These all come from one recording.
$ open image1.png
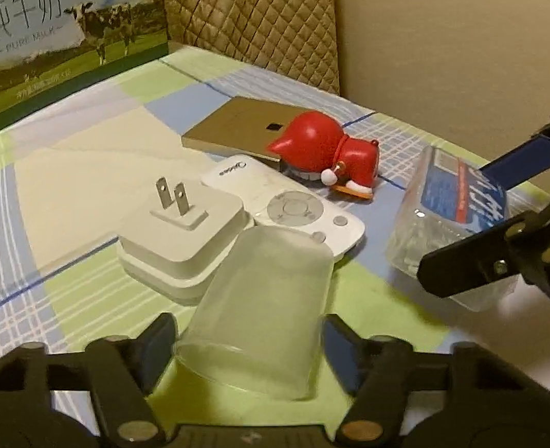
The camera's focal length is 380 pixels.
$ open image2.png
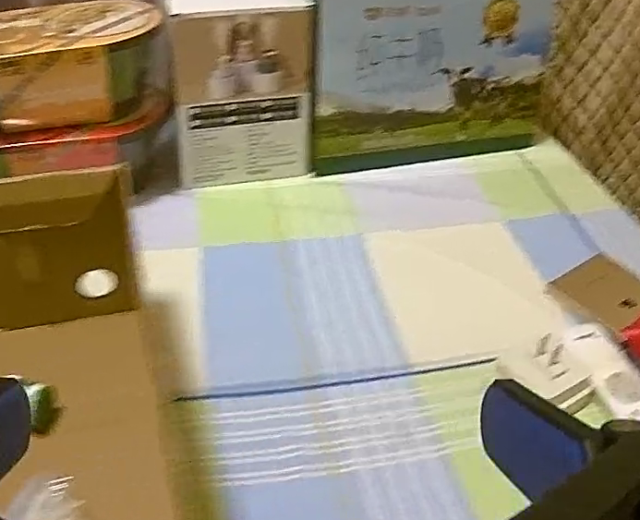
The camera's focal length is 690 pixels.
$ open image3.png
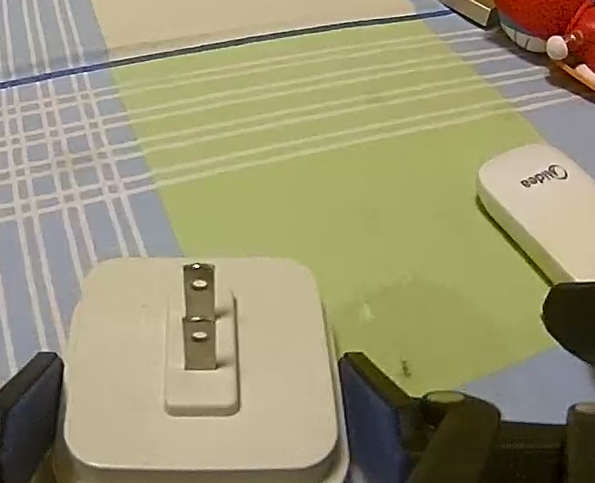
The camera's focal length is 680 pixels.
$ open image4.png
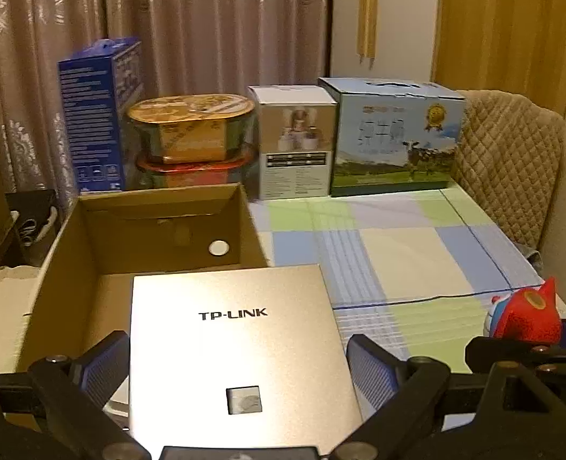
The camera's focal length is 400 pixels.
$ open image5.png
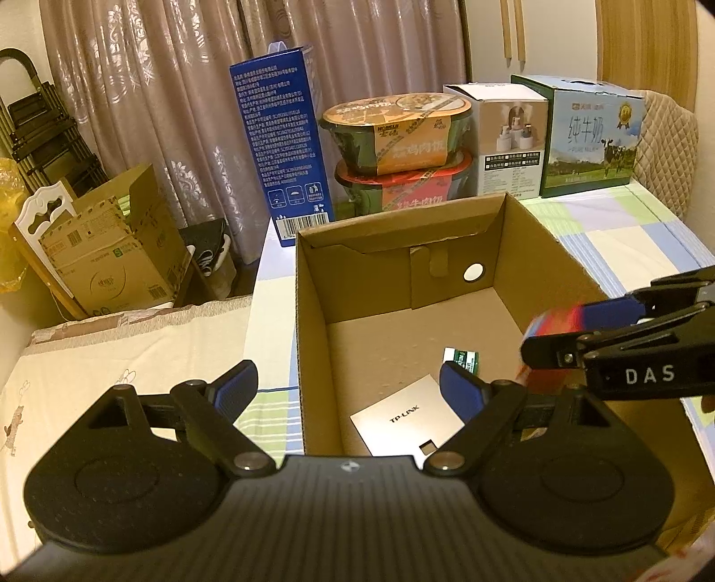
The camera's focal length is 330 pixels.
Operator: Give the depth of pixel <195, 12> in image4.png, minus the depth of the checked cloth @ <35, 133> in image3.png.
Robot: 115.3 cm
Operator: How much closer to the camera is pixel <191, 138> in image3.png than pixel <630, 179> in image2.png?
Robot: 71.2 cm
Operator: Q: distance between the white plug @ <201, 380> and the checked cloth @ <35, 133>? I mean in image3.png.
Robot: about 13.6 cm
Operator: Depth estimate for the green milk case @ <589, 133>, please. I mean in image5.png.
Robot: about 42.4 cm
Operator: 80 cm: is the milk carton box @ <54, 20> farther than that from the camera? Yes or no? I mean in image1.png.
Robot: no
